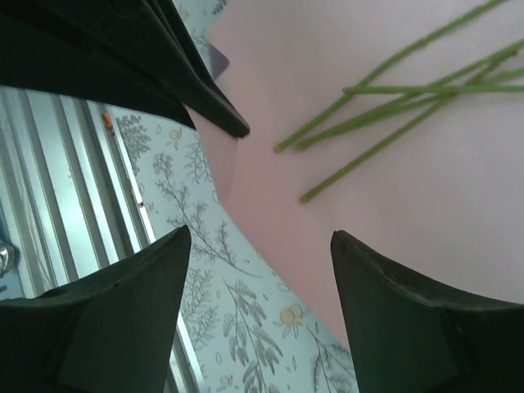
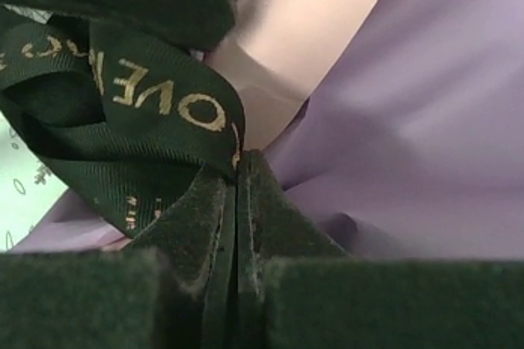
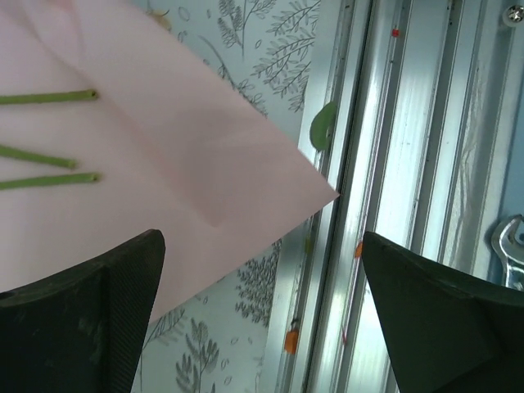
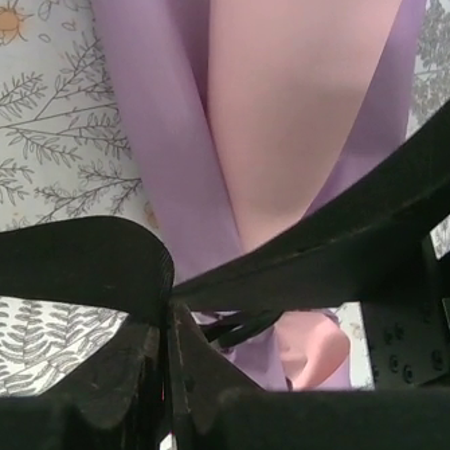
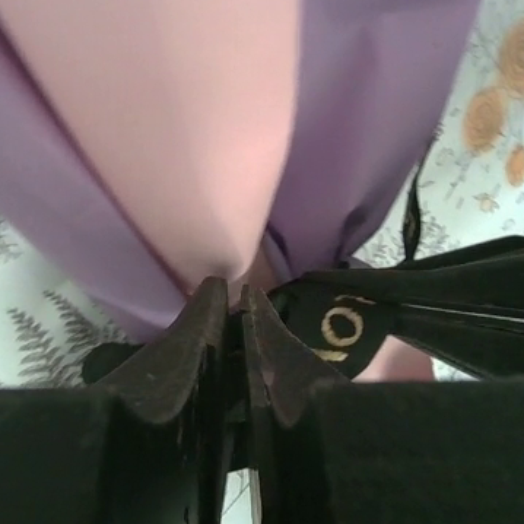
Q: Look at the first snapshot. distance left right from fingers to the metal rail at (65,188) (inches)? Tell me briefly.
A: Maybe 6.7 inches to the left.
